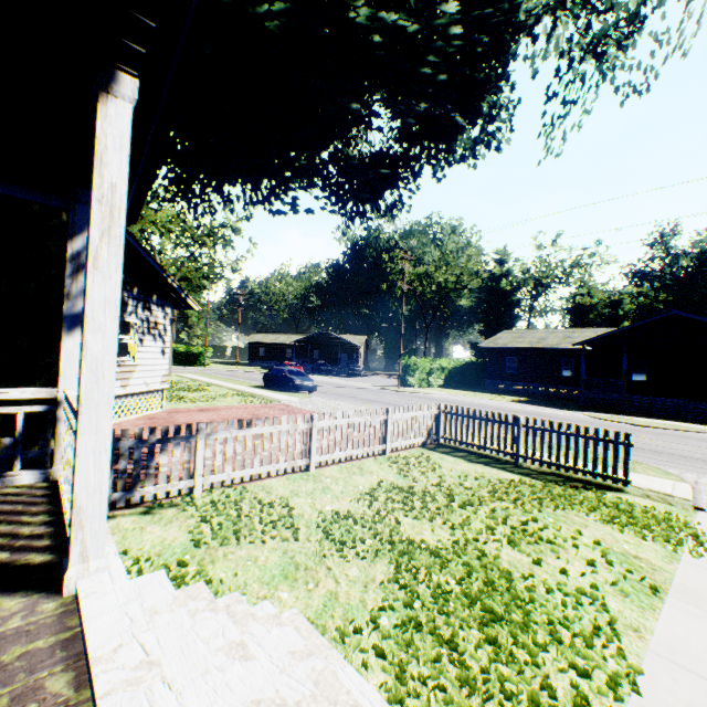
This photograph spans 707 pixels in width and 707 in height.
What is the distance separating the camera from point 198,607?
100 inches

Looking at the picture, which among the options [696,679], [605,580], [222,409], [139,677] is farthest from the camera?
[222,409]

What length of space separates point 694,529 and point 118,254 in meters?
8.91

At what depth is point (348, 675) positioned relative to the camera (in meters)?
2.73

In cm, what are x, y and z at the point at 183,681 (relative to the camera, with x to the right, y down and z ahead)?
(-85, 163, 176)

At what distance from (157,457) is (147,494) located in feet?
9.15

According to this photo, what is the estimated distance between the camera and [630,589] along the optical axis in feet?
14.1

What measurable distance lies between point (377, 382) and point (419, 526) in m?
32.8

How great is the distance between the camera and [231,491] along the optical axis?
21.8ft

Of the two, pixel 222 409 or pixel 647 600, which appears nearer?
pixel 647 600

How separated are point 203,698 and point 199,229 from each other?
14.5 meters

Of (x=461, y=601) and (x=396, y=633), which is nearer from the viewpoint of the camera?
(x=396, y=633)

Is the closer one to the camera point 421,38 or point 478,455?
point 421,38

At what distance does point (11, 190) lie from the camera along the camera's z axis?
425 cm

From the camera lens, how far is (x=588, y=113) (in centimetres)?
860

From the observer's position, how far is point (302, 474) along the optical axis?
25.5 ft

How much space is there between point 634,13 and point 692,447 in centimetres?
1347

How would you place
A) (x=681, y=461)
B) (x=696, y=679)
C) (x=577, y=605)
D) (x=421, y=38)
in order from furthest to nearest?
(x=681, y=461) > (x=421, y=38) > (x=577, y=605) > (x=696, y=679)

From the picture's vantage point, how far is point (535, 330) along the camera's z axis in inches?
1500

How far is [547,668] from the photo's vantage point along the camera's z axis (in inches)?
122

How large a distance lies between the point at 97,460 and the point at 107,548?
840 mm

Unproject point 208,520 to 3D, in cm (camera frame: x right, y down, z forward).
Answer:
(-220, 254, 536)

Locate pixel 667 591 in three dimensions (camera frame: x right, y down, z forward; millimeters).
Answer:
(3820, 2894, 4297)
